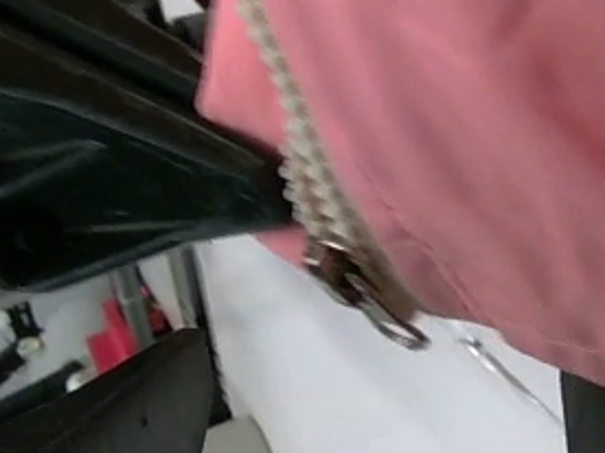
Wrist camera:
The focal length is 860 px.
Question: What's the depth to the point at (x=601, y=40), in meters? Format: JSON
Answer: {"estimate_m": 0.082}

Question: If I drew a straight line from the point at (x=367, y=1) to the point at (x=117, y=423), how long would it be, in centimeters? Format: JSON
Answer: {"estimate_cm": 5.8}

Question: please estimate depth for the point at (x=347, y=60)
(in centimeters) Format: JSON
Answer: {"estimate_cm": 10.1}

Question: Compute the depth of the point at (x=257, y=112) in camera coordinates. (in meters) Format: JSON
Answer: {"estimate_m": 0.143}

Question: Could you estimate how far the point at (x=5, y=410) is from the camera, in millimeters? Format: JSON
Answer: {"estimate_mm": 1366}

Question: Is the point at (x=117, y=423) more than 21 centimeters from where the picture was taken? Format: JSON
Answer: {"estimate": false}

